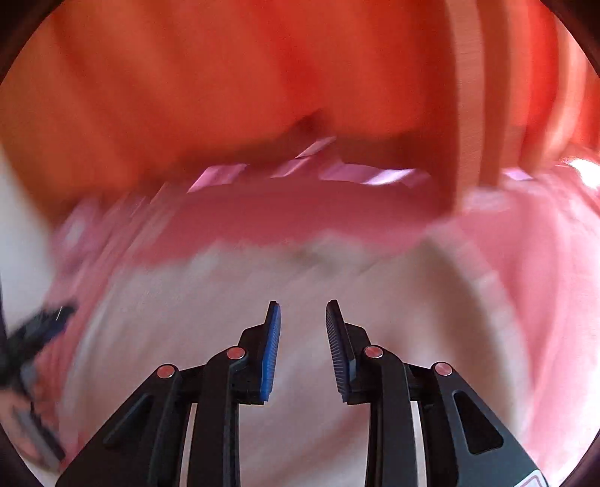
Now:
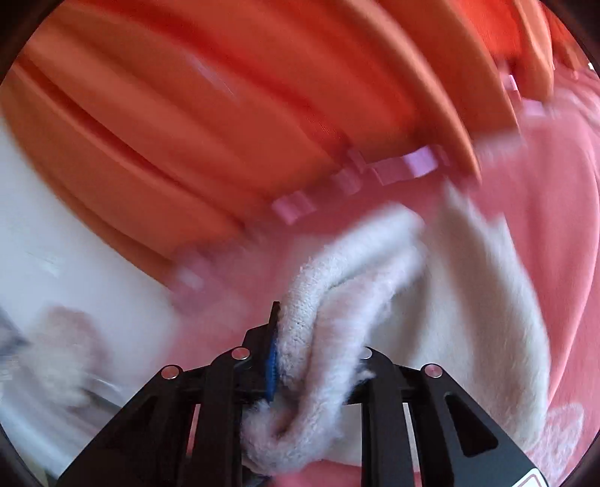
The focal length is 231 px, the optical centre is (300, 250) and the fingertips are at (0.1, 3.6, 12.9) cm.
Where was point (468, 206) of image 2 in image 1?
[443, 242]
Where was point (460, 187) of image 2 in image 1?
[426, 215]
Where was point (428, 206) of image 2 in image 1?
[389, 225]
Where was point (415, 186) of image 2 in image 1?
[370, 197]
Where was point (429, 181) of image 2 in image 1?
[386, 196]
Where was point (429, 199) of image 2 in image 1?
[388, 218]
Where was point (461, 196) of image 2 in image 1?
[430, 226]
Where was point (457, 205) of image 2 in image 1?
[429, 236]
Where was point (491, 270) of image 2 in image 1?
[473, 311]
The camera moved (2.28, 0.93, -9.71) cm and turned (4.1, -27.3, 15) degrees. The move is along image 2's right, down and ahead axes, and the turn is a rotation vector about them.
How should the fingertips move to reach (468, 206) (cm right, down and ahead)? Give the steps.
Same point in image 1: (443, 242)
Lens distortion: significant, but it mostly cancels in the depth
Without the rotation = (443, 242) rotated by (-4.1, 27.3, -15) degrees = (669, 179)
Shift in x = 669 - 468 = 201 px
Pixels from centre = 669 - 300 = 369 px
Depth = (focal length × move right - pixels from centre × move ahead) / shift = (231 × 2.28 - 369 × (-9.71)) / 201 = (526.68 - (-3582.99)) / 201 = 4109.67 / 201 = 20.4 cm
Right of the camera ≈ 18.8 cm
Down from the camera ≈ -4.8 cm
From the fingertips = (right, down, depth) - fingertips = (18.8, -4.8, 20.4) - (0.1, 3.6, 12.9) = (18.7, -8.4, 7.5) cm
Is that point where the fingertips would close? no
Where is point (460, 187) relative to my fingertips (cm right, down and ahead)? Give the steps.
Same point in image 1: (426, 215)
Lens distortion: significant, but it mostly cancels in the depth
Without the rotation = (426, 215) rotated by (-4.1, 27.3, -15) degrees = (611, 151)
Shift in x = 611 - 460 = 151 px
Pixels from centre = 611 - 300 = 311 px
Depth = (focal length × move right - pixels from centre × move ahead) / shift = (231 × 2.28 - 311 × (-9.71)) / 151 = (526.68 - (-3019.81)) / 151 = 3546.49 / 151 = 23.5 cm
Right of the camera ≈ 20.5 cm
Down from the camera ≈ -8.0 cm
From the fingertips = (right, down, depth) - fingertips = (20.5, -8.0, 23.5) - (0.1, 3.6, 12.9) = (20.4, -11.6, 10.6) cm
Is that point where the fingertips would close? no
